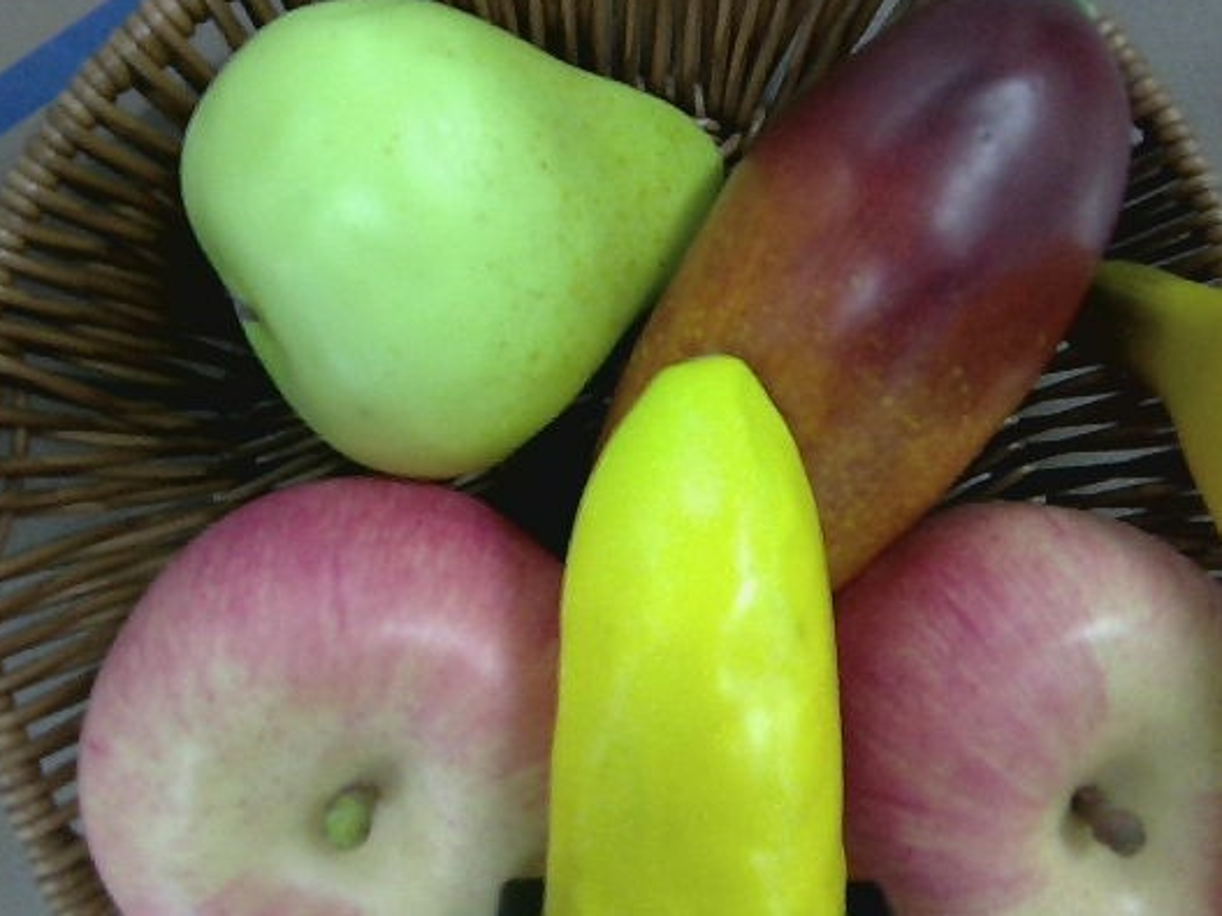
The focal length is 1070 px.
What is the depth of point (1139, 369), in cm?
18.2
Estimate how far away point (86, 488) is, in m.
0.194
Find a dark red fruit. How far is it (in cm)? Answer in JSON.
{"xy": [921, 242], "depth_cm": 14.9}
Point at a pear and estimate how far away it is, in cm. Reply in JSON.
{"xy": [423, 219], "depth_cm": 15.0}
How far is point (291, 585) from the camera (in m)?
0.156
